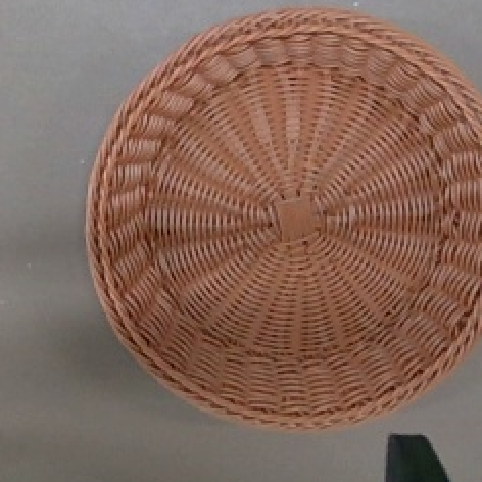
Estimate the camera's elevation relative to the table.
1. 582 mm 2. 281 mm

1

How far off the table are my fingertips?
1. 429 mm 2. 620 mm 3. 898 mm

1

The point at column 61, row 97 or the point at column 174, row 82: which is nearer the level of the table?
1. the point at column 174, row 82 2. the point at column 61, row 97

2

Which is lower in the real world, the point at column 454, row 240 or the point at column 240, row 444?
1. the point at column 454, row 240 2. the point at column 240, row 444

2

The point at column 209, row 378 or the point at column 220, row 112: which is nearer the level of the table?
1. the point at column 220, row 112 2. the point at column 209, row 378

1

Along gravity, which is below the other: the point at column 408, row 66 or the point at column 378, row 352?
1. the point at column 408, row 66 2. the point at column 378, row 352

2

